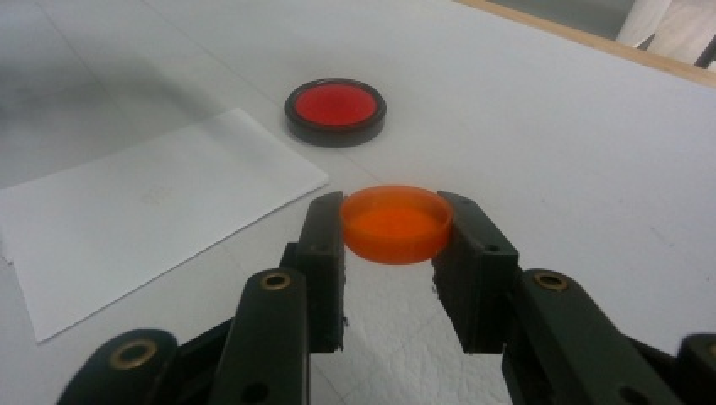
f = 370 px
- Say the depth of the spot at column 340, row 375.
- 13.8 cm.
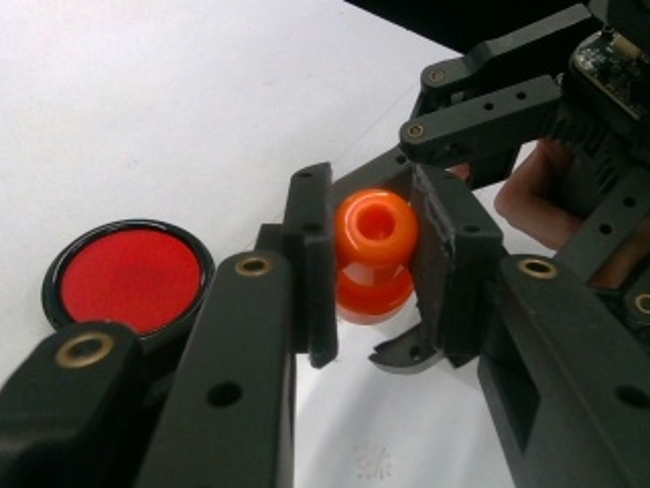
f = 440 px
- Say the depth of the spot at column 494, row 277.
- 8.5 cm.
